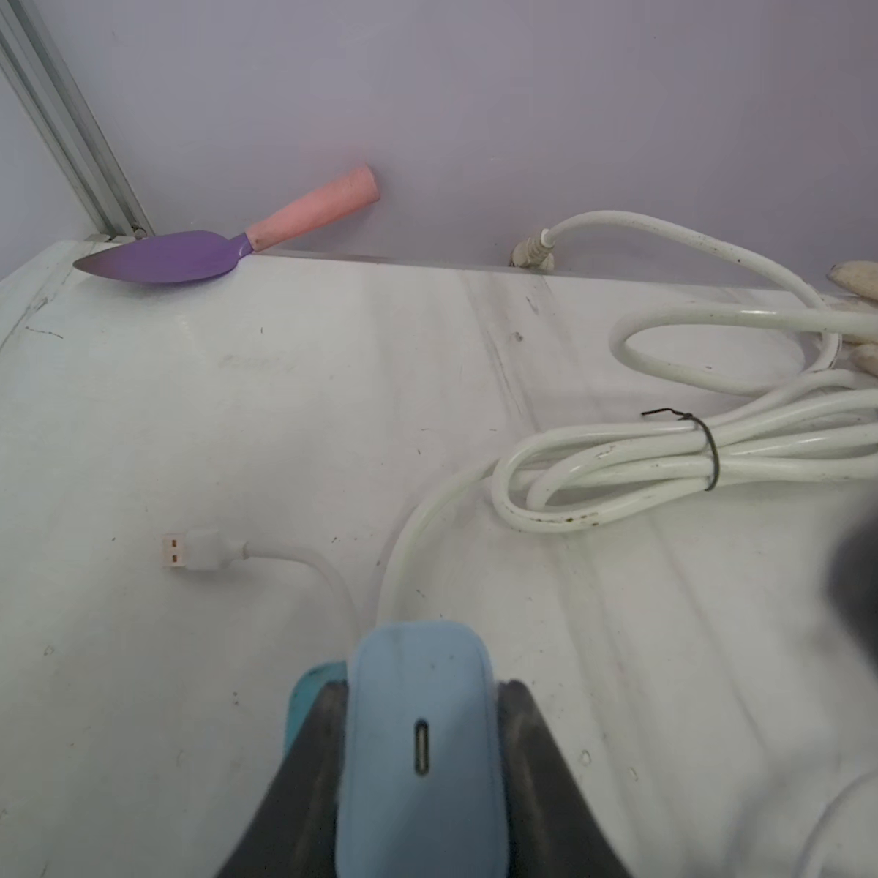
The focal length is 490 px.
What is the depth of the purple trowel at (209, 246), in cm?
35.0
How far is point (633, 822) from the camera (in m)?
0.138
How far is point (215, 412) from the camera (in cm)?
26.9
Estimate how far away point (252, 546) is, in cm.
21.0
